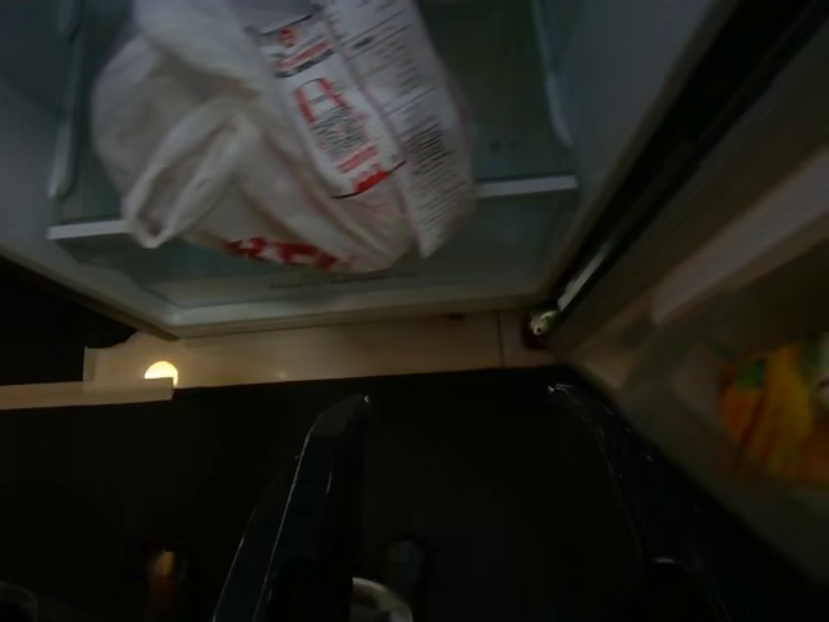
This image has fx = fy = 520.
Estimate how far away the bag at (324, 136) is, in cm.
31.3
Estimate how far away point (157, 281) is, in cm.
57.0
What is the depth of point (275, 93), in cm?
27.9
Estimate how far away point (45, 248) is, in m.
0.45
